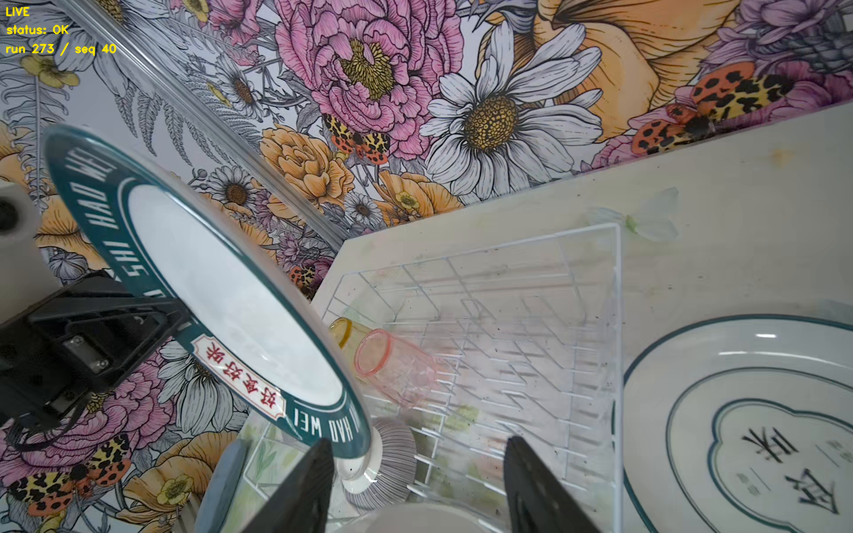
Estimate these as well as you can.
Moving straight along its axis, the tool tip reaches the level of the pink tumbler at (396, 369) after twenty-three centimetres.
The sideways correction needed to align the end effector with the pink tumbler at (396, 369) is two centimetres to the left.
